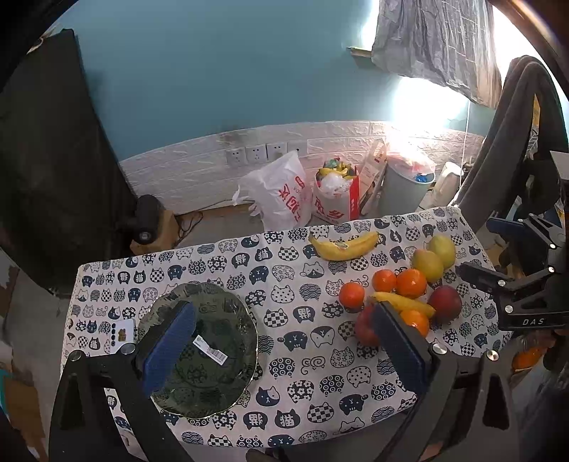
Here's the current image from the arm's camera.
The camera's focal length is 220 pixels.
**What's the depth of the spot at column 151, row 180 in this frame? Tell me briefly.**
That's 85.3cm.

**Give the pixel coordinates of a cat-print tablecloth.**
column 306, row 377

**Does the camera see the spot at column 416, row 317 from a shorter distance than the spot at column 100, row 213? (Y/N)**
Y.

